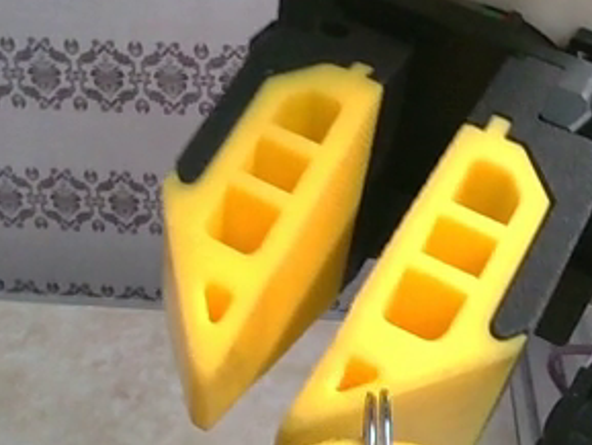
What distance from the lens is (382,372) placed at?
0.12m

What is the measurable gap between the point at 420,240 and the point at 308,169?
0.02 metres

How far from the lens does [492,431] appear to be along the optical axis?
0.63 m

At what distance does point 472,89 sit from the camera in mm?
157

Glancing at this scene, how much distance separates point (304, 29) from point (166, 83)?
597mm

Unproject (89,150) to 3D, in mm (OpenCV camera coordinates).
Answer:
(-198, -70, 793)

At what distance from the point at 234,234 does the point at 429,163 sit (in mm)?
54

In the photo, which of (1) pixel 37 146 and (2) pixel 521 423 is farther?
(1) pixel 37 146

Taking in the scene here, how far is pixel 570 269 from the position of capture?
0.558ft

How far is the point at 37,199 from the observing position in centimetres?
83.0

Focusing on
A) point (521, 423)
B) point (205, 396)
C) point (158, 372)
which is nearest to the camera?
point (205, 396)

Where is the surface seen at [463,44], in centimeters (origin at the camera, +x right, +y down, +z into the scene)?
(3.3, -3.5, 15.3)

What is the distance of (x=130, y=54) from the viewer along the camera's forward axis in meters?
0.74

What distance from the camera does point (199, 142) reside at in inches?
5.57

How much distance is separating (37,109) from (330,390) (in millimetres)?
718

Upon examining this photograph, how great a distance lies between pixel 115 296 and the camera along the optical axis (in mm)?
877

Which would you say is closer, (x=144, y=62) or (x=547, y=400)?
(x=547, y=400)
